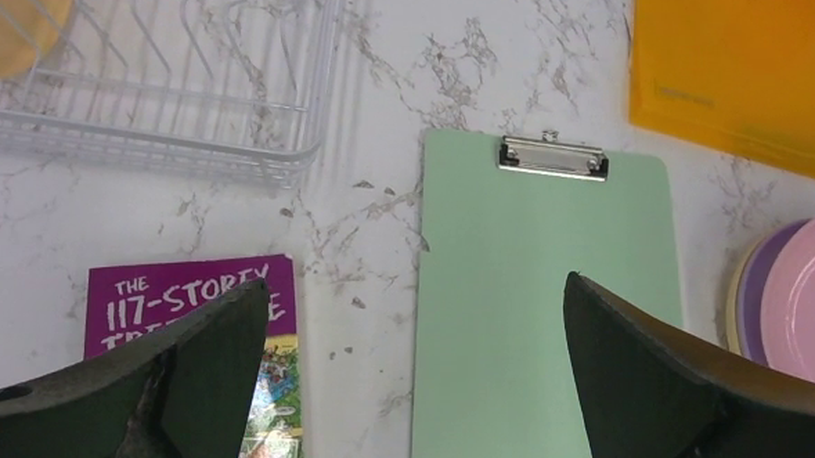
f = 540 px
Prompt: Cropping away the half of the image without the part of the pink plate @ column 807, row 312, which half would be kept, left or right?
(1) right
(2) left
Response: 1

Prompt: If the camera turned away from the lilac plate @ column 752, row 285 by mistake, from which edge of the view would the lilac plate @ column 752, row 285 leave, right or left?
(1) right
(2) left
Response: 1

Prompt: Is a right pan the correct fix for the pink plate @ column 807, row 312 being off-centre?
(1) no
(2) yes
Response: 2

